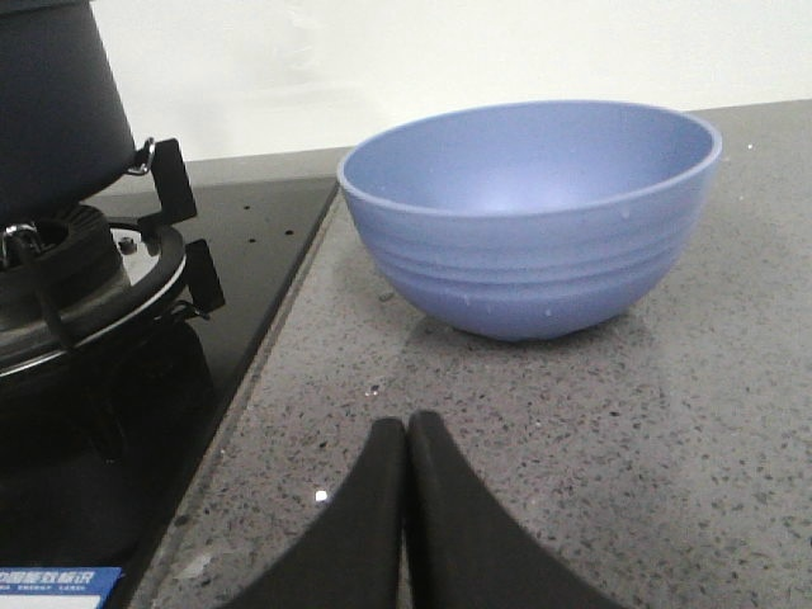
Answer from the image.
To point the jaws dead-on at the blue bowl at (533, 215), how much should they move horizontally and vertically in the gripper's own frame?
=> 3.8 cm right and 2.6 cm up
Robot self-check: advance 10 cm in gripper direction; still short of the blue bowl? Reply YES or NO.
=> NO
